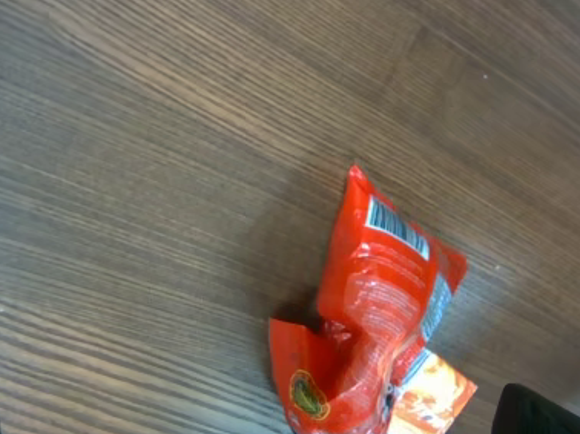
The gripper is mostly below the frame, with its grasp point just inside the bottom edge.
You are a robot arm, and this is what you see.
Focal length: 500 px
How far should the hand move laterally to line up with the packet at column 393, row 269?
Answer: right 7.2 cm
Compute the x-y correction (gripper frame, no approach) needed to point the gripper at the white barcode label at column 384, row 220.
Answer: right 6.9 cm, down 3.0 cm
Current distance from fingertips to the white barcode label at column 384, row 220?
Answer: about 17.4 cm
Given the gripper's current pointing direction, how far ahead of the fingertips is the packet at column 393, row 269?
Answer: about 14.1 cm
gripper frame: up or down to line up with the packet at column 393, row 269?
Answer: down
